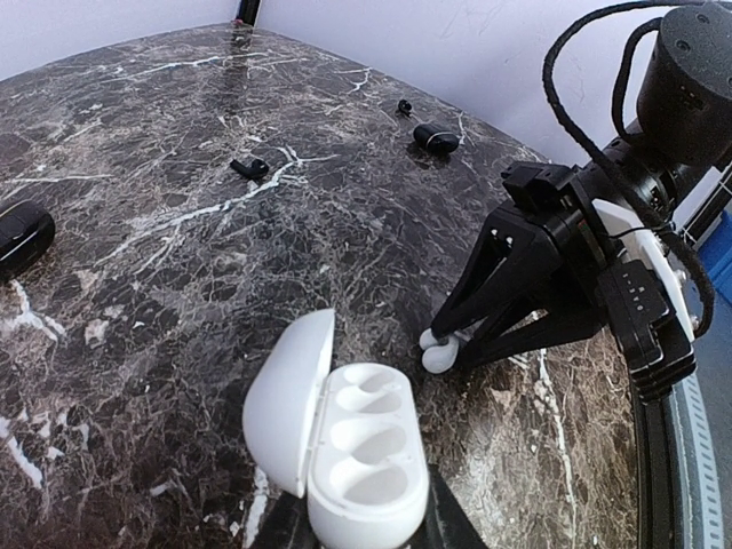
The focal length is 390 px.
Quick one: depth of the spot at pixel (137, 278) (mm)? Roughly is fine.
Answer: Roughly 189 mm.
Range to the spot at pixel (332, 130) (mm)? Roughly is fine.
Answer: Depth: 380 mm.
What's the depth to the spot at pixel (506, 416) (mm)? Roughly is fine.
Answer: That's 204 mm.
Quick one: depth of the spot at pixel (595, 502) (mm)? Roughly is fine.
Answer: It's roughly 176 mm from the lens.
Looking at this photo, what's the depth of the spot at pixel (148, 500) (mm)? Roughly is fine.
Answer: Depth: 121 mm.
Estimate, in the real 3D scene, the distance from the spot at pixel (137, 278) to the spot at pixel (332, 130). Answer in mm. Roughly is fine.
Answer: The distance is about 259 mm.
How far apart are the spot at pixel (506, 416) and the spot at pixel (148, 500) in real space, point to point (mm)? Roughly is fine.
Answer: About 186 mm, straight-line.
How far does the spot at pixel (496, 510) lie from the point of view of this shot (mm)? Roughly is fine.
Answer: Somewhere near 161 mm.
